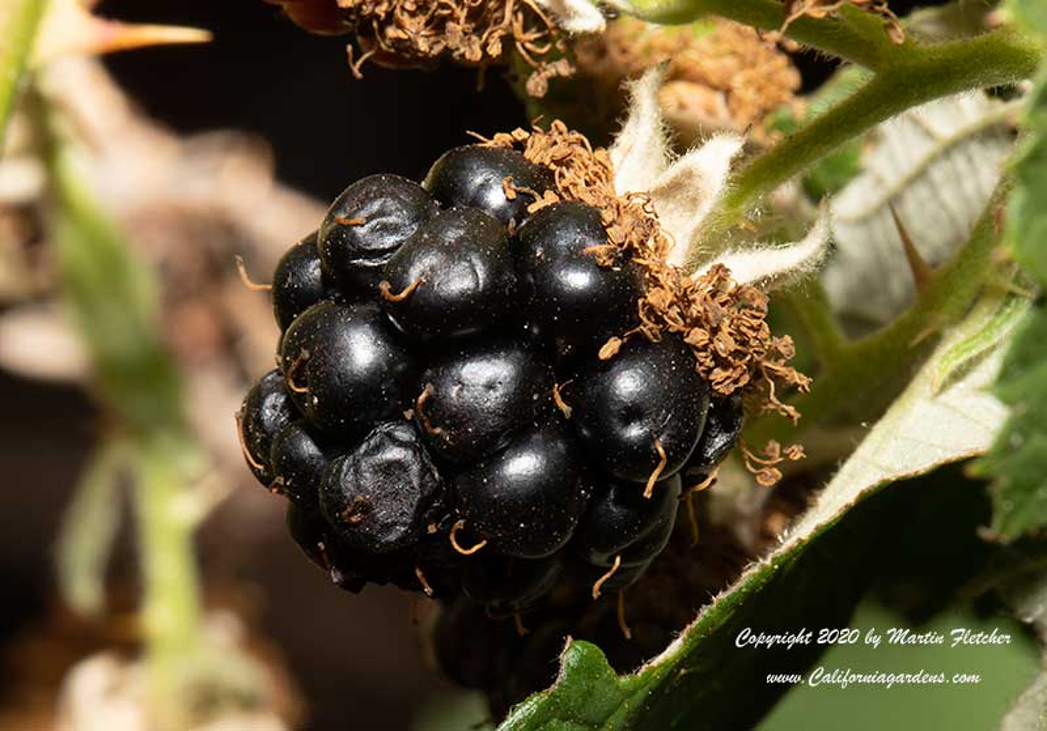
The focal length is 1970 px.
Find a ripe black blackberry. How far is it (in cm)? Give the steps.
Position in the image: (490, 390)
Opposite edges: (301, 241), (666, 535)
Span in the image = sqrt((666 - 301)^2 + (535 - 241)^2) = 469 px
Physical span ≈ 1.8 cm
Depth = focal length * physical span / span in the image = 1970 * 1.8 / 469 = 7.6 cm
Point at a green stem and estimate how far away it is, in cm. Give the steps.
Position in the image: (873, 110)
Opposite edges: (685, 267), (1014, 32)
Span in the image = sqrt((1014 - 685)^2 + (267 - 32)^2) = 404 px
Physical span ≈ 1.7 cm
Depth = focal length * physical span / span in the image = 1970 * 1.7 / 404 = 8.3 cm
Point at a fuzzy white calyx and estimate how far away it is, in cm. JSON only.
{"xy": [702, 194], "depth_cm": 8.3}
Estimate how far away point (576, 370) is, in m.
0.078
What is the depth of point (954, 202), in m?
0.107
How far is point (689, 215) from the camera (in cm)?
8.2
